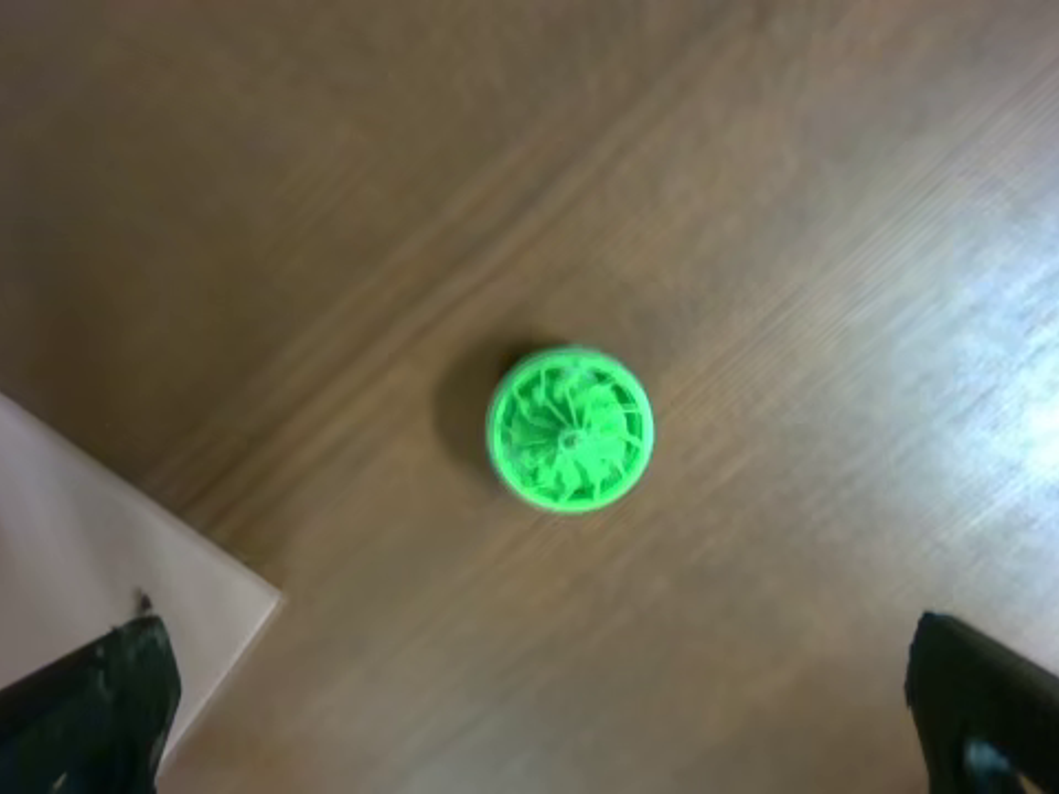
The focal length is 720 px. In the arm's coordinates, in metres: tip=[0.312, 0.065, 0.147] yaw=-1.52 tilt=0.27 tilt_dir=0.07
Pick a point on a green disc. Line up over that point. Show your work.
Green disc: pixel (572, 431)
Going straight down, the gripper lands at: (528, 444)
Gap right in the image ≈ 0.013 m
Gap up in the image ≈ 0.005 m
Image right, in the arm's axes = (cos(yaw), sin(yaw)) = (cos(-1.52), sin(-1.52)) = (0.051, -0.999)
Image up, in the arm's axes = (-sin(yaw), cos(yaw)) = (0.999, 0.051)
Move = gap right × image right + gap up × image up = 0.013 × (0.051, -0.999) + 0.005 × (0.999, 0.051) = (0.006, -0.013) m
Goal = tip + move = (0.312, 0.065) + (0.006, -0.013) = (0.318, 0.052) m
Length of the move = √(0.006² + (-0.013)²) = 0.014 m
Lined up before moving (within 0.02 m)? 0.014 < 0.02, so yes
